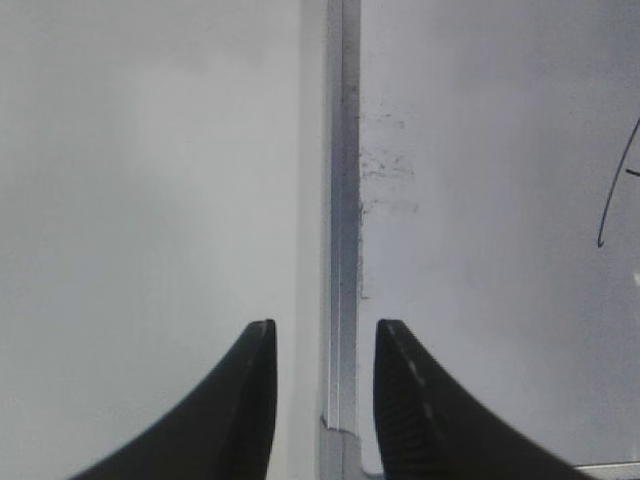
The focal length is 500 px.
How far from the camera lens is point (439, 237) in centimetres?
29.1

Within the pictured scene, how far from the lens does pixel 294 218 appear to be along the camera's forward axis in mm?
288

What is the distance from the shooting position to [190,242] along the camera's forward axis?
27.9 centimetres

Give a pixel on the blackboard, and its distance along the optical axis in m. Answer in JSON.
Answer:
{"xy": [482, 251], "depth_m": 0.294}

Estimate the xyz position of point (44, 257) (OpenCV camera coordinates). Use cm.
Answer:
(-14.4, 0.9, 26.7)

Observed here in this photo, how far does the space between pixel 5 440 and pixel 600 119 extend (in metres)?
0.375

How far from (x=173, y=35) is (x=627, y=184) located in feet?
0.922

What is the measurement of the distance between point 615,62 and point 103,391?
1.154 feet

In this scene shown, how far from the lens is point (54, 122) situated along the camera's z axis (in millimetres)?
271

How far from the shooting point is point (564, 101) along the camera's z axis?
0.304 metres

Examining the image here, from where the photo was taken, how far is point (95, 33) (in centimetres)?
27.6

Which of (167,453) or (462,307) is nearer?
(167,453)

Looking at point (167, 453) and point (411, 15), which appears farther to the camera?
point (411, 15)

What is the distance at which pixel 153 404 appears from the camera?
273mm

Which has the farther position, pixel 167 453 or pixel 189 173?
pixel 189 173

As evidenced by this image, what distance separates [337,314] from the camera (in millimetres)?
282

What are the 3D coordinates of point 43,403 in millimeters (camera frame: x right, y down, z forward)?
(-142, 84, 265)

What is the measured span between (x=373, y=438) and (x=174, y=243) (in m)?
0.153
